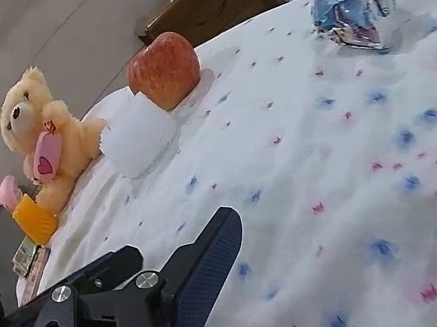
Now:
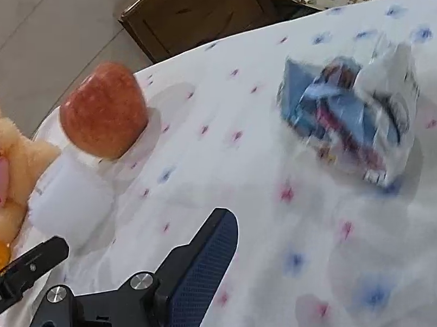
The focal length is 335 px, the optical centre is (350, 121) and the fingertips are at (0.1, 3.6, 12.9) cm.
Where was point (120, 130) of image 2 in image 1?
[182, 79]
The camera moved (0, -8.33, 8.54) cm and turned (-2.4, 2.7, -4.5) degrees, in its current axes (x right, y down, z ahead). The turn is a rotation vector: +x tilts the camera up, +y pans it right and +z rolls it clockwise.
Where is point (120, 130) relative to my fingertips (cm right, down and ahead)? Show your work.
Same point in image 1: (182, 79)
Lens distortion: too large to triangulate
Estimated depth ≈ 24.1 cm
Right of the camera ≈ -19.9 cm
Down from the camera ≈ 0.7 cm
Offset = (right, down, depth) - fingertips = (-19.9, 0.7, 24.1) - (0.1, 3.6, 12.9) = (-20.0, -2.9, 11.2) cm
Between the fingers? no
